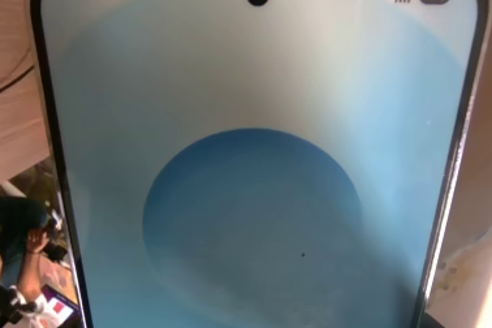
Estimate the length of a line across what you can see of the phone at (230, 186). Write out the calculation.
True size ≈ 7.2 cm
Opposite edges: (60, 186), (452, 186)
Apparent size = 452 - 60 = 392 px
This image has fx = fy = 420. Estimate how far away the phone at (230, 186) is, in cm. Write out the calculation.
Distance = focal length · true size / apparent size = 420 · 7.2 / 392 = 7.7 cm
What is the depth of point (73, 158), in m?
0.076
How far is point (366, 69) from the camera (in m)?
0.070
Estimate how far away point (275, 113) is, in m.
0.073
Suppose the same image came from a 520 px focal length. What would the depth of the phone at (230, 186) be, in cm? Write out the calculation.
Distance = focal length · true size / apparent size = 520 · 7.2 / 392 = 9.6 cm
